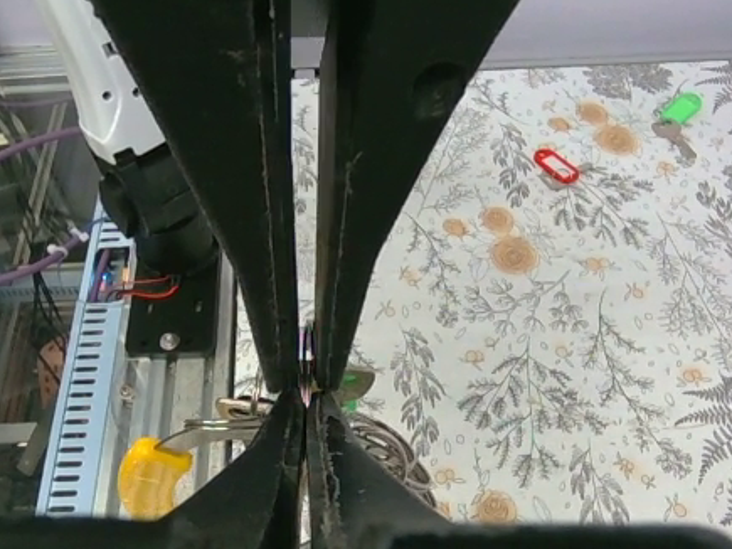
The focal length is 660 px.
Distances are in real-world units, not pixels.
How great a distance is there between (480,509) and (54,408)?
1.045 ft

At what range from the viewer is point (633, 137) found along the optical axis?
2.169 ft

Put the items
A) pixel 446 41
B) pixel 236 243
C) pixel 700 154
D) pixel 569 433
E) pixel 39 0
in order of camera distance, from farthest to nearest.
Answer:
pixel 700 154
pixel 569 433
pixel 39 0
pixel 236 243
pixel 446 41

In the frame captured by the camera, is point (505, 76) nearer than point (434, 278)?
No

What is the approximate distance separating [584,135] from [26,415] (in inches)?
21.84

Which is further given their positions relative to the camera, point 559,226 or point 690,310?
point 559,226

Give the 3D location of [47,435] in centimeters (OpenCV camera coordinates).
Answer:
(-23.4, 11.8, 45.9)

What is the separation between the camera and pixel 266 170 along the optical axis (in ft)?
0.34

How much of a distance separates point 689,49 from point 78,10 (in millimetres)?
695

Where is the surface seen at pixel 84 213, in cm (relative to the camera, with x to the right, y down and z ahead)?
(-25.8, -5.7, 59.0)

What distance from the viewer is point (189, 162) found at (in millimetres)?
100

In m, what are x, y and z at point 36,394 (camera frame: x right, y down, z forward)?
(-0.252, 0.092, 0.479)

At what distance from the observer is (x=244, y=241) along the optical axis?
113 mm

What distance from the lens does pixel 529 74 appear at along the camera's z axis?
713mm

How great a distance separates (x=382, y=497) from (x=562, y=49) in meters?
0.79

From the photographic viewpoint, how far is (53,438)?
1.497ft

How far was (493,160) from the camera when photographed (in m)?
0.64

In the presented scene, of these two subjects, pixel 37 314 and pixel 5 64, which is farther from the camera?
pixel 5 64

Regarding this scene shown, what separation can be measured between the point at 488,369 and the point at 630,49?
48.5 cm

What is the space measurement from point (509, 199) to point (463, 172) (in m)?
0.05

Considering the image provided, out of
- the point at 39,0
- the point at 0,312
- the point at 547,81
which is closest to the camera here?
the point at 39,0

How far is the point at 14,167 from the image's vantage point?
623 millimetres

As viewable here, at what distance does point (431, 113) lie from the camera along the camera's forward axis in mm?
100
